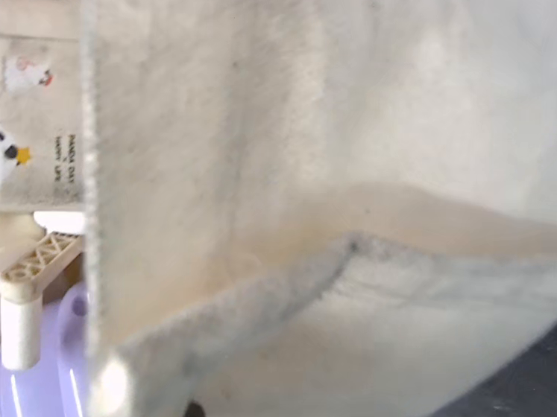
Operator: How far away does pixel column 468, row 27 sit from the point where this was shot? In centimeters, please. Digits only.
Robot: 9.7
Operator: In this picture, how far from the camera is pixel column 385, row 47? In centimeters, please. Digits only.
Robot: 9.3
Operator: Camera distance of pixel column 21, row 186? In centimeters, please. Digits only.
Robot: 14.3
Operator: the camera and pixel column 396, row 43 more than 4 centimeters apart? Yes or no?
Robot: Yes
